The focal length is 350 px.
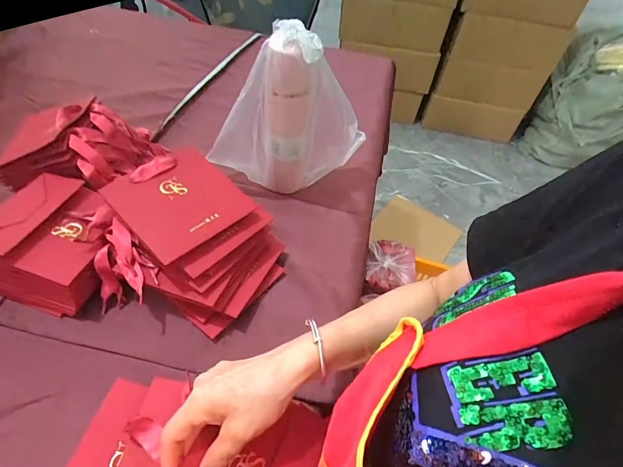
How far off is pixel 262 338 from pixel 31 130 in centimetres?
47.0

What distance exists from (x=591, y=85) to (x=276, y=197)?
8.263 feet

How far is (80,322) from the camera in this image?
17.69 inches

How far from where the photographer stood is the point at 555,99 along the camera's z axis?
7.362 feet

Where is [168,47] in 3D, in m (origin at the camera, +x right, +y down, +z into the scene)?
(-0.321, -0.418, 0.785)

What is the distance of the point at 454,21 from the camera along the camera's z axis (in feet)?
6.61

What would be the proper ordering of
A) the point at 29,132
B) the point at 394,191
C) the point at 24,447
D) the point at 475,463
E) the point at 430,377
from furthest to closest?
1. the point at 394,191
2. the point at 29,132
3. the point at 24,447
4. the point at 430,377
5. the point at 475,463

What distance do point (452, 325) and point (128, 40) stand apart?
893mm

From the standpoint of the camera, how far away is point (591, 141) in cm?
227.4

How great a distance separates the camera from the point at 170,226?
1.387 ft

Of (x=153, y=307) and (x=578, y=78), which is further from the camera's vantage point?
(x=578, y=78)

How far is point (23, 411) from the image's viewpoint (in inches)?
15.30

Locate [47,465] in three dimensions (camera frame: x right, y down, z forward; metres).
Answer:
(-0.273, 0.240, 0.362)

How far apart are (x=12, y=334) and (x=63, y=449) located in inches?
6.45

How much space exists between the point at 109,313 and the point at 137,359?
0.08 m

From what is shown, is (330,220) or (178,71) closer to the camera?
(330,220)

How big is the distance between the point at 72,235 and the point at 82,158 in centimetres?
12.3

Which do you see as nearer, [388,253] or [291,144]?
[291,144]

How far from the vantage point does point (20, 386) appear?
404 mm

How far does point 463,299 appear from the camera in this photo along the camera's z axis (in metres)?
0.21

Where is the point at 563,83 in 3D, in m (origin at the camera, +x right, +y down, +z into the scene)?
(1.579, -0.938, 2.192)

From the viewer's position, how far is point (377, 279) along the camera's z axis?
3.271 ft

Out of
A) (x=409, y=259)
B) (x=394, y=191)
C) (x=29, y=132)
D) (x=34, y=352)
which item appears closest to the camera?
(x=34, y=352)
